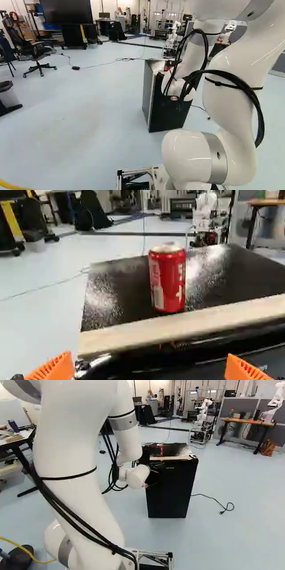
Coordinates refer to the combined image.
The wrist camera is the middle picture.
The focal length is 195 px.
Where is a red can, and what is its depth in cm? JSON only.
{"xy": [166, 278], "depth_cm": 31.0}
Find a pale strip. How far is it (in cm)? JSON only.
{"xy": [208, 323], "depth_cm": 29.9}
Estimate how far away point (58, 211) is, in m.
6.62
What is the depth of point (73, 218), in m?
6.03
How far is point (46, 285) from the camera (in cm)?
241.2
